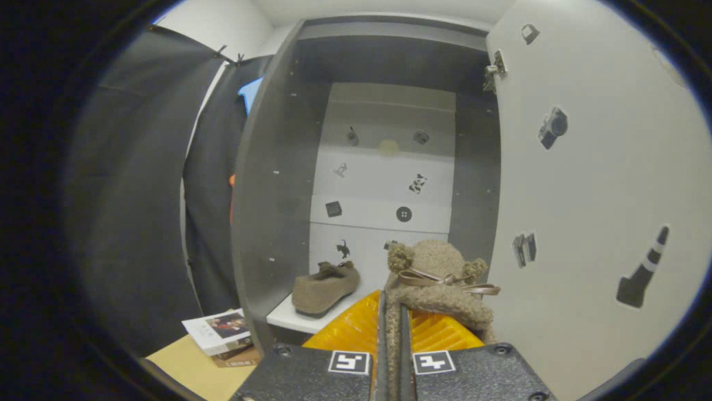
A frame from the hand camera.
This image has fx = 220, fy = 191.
The camera is separated from the point at (440, 322) by 98 mm.
The camera is separated from the point at (453, 302) by 105 mm.
The camera is separated from the point at (393, 240) by 496 mm.
The camera is separated from the white bottom shelf at (283, 317) by 307 mm.
The camera is separated from the point at (223, 96) by 804 mm.
